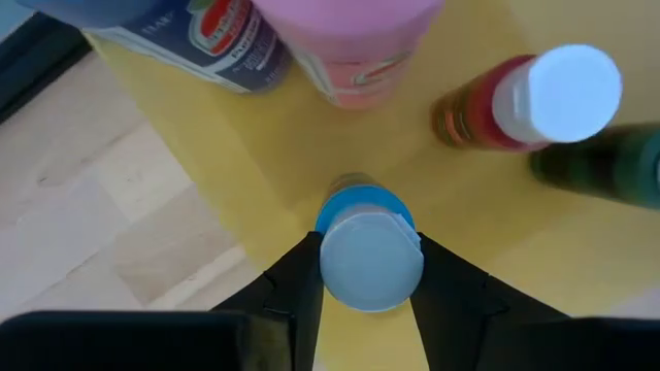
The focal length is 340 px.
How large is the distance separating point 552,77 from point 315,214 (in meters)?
0.14

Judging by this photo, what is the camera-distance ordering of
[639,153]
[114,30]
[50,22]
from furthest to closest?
[50,22]
[639,153]
[114,30]

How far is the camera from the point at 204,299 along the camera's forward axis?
0.22 meters

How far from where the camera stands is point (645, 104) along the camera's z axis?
185 millimetres

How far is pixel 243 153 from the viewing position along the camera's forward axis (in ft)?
0.66

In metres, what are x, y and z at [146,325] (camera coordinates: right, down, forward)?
(-0.020, 0.014, 0.035)

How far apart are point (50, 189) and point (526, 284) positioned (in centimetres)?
30.7

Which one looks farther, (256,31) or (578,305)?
(578,305)

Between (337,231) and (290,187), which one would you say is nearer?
(337,231)

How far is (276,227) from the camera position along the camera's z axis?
0.21m

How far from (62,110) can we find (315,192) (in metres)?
0.17

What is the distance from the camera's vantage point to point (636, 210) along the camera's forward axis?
19.3 centimetres

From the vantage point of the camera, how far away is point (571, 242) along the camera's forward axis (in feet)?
0.65

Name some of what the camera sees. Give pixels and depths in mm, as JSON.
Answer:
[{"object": "blue paint bottle", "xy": [368, 247], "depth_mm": 86}]

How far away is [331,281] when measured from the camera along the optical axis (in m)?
0.09

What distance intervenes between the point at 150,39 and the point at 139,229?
16.0 centimetres

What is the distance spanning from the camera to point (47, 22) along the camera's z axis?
0.602 ft

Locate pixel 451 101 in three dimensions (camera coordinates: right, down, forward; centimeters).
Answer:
(5.5, -4.1, 15.6)
